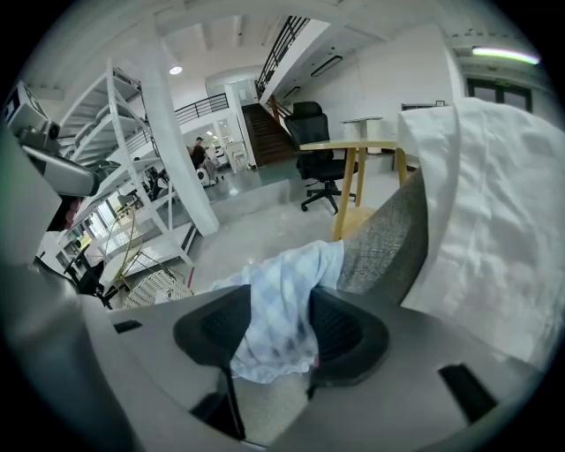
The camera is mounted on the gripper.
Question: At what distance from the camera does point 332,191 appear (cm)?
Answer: roughly 140.7 cm

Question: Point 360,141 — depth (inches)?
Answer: roughly 10.3 in

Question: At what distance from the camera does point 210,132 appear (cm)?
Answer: roughly 519.4 cm

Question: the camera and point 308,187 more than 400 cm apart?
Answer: nope

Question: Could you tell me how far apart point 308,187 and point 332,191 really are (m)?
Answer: roughly 0.452 m

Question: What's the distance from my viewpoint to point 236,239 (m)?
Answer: roughly 1.306 m

